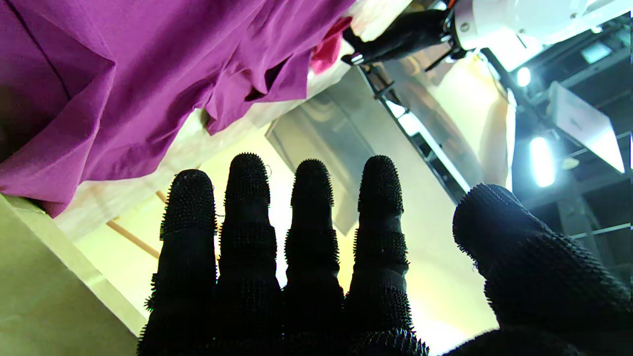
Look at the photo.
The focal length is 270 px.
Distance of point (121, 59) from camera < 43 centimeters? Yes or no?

yes

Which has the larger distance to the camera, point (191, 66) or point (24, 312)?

point (191, 66)

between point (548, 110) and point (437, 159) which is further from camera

point (437, 159)

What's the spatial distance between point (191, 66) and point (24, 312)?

roughly 18.3 centimeters

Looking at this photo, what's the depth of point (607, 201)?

roughly 283.2 centimeters

